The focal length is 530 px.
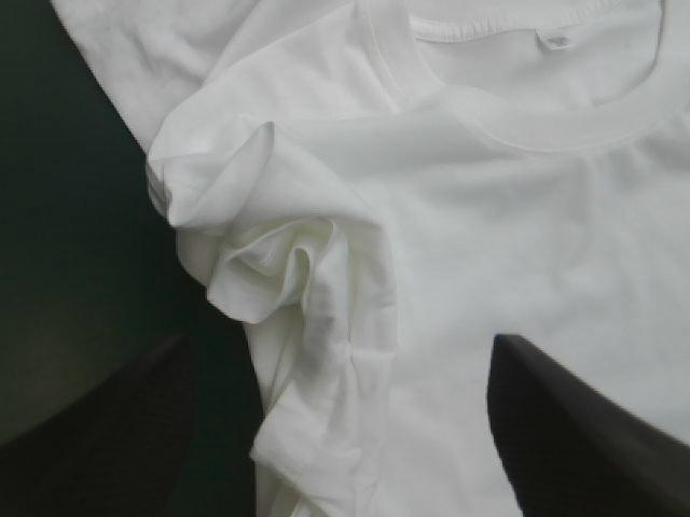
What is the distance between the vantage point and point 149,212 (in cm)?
25.7

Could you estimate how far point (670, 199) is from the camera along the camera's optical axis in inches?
11.26

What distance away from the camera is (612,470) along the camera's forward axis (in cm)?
7.1

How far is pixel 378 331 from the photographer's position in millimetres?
256

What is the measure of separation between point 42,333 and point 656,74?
1.111 feet

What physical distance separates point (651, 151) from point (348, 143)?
16.3 centimetres

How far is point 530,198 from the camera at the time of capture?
27.9 centimetres

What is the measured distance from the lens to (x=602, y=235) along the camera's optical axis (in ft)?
0.920

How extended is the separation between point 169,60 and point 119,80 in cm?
2.6

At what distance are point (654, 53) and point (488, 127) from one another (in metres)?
0.105

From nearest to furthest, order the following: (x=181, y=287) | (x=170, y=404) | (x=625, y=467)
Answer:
(x=625, y=467) → (x=170, y=404) → (x=181, y=287)

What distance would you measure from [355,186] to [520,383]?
177mm

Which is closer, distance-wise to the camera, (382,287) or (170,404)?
(170,404)

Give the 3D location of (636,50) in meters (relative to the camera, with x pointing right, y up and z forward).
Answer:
(0.162, 0.100, 0.295)

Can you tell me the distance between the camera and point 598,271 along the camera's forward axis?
27.7 centimetres

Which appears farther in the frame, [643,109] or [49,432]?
[643,109]

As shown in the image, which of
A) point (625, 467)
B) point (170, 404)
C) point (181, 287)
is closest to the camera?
point (625, 467)

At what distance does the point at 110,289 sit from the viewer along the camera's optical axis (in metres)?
0.251

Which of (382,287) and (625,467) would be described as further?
(382,287)

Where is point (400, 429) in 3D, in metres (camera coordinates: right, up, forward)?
(0.029, -0.094, 0.255)

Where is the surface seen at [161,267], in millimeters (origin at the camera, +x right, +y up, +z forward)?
(-85, -17, 254)

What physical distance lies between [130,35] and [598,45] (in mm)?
246

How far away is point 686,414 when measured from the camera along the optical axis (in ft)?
0.890
